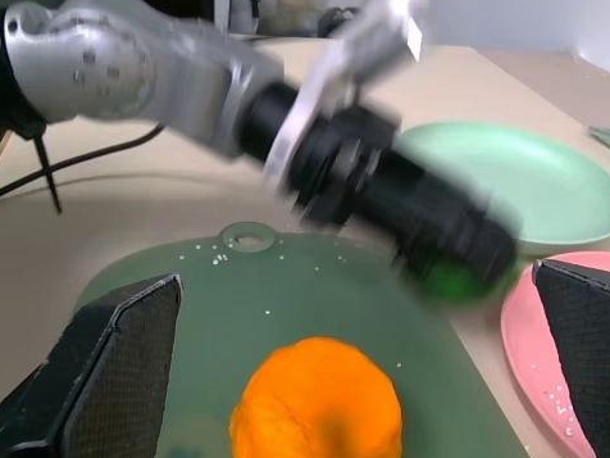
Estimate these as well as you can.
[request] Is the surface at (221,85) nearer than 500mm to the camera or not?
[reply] Yes
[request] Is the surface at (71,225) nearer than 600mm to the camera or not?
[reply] Yes
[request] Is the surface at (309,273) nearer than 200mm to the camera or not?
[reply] No
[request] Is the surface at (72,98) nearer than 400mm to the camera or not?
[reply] Yes
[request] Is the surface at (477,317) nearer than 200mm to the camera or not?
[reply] No
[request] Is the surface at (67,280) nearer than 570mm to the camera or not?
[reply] Yes
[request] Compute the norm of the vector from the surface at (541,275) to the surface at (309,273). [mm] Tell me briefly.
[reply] Looks like 223mm.
